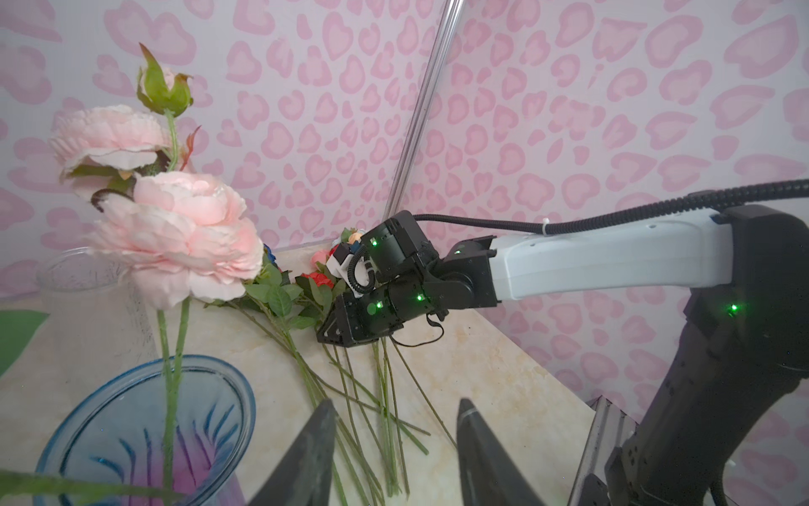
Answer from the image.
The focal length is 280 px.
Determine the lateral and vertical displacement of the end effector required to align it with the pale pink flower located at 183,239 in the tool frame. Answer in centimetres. left by 9.8 centimetres, then up by 3.3 centimetres
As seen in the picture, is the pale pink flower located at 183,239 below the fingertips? no
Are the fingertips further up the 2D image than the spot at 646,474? yes
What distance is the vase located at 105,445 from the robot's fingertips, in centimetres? 20.2 centimetres
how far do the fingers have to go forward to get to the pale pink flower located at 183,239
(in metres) 0.063 metres
